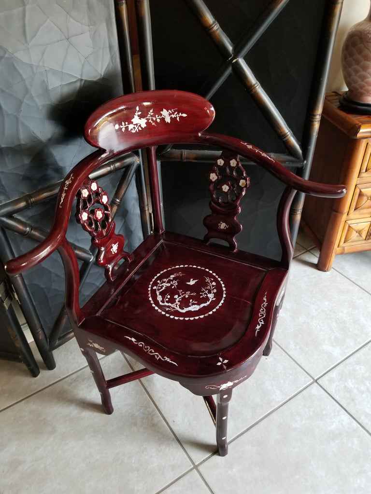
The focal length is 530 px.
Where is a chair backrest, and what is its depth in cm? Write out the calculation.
Location: (147, 132)
Edges: (8, 263), (342, 186)
Span in pixels = √((342 − 8)² + (263 − 186)²) = 343 px
True span ≈ 77.6 cm
Depth = focal length × true span ÷ span in pixels = 530 × 77.6 ÷ 343 = 119.9 cm
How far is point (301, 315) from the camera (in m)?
1.642
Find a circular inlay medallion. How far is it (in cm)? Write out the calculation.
Location: (186, 292)
Edges: (148, 292), (224, 292)
Span in pixels = 224 − 148 = 76 px
True span ≈ 17.6 cm
Depth = focal length × true span ÷ span in pixels = 530 × 17.6 ÷ 76 = 122.7 cm
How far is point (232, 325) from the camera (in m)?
1.149
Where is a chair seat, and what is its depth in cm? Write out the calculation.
Location: (187, 304)
Edges: (83, 311), (276, 297)
Span in pixels = √((276 − 83)² + (311 − 297)²) = 194 px
True span ≈ 43.8 cm
Depth = focal length × true span ÷ span in pixels = 530 × 43.8 ÷ 194 = 119.7 cm
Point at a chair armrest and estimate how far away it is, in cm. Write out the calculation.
Location: (273, 166)
Edges: (203, 132), (341, 197)
Span in pixels = √((341 − 203)² + (197 − 132)²) = 153 px
True span ≈ 34.2 cm
Depth = focal length × true span ÷ span in pixels = 530 × 34.2 ÷ 153 = 118.5 cm
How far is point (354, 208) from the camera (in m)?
1.660
